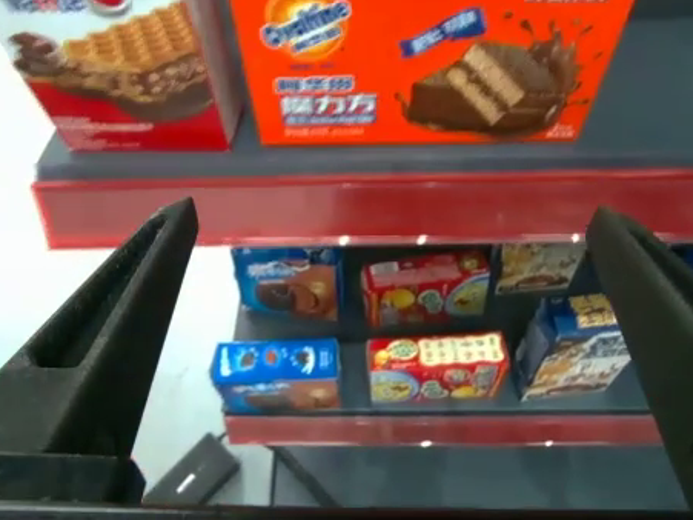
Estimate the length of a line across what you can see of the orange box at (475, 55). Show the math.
True span ≈ 16.1 cm
Edge pixels: (243, 55), (610, 55)
Span in the image = 610 − 243 = 367 px
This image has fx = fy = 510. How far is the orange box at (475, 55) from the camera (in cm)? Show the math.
Depth = focal length × true span ÷ span in the image = 510 × 16.1 ÷ 367 = 22.4 cm
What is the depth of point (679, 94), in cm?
28.5
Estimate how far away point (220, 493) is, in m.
0.942
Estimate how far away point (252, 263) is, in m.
0.576
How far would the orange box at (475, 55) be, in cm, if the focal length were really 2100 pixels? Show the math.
Depth = focal length × true span ÷ span in the image = 2100 × 16.1 ÷ 367 = 92.1 cm
